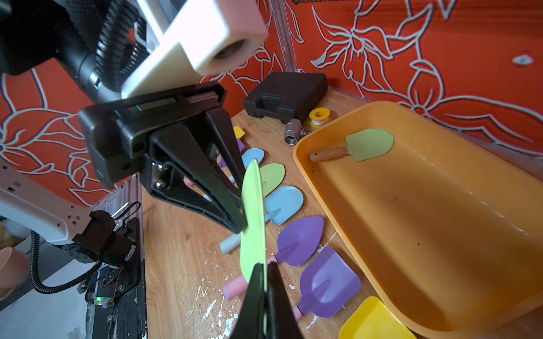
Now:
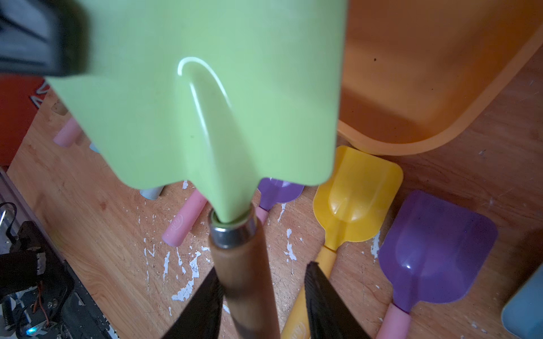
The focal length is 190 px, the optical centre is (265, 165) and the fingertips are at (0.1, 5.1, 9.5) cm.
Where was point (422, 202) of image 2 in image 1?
out of view
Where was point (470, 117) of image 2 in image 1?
[483, 329]
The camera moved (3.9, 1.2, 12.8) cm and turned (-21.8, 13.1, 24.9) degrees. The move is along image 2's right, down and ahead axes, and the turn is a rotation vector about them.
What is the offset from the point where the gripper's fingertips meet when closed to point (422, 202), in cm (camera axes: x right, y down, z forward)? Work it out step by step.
Match in image 1: out of view, so can't triangulate
Depth ~ 17.8 cm
Right of the camera ~ 14.8 cm
Down from the camera ~ 3.2 cm
From the fingertips = (right, down, depth) - fingertips = (14.8, 3.2, 17.8) - (0.1, 5.1, 9.5) = (14.7, -1.9, 8.3) cm
Between the fingers? no
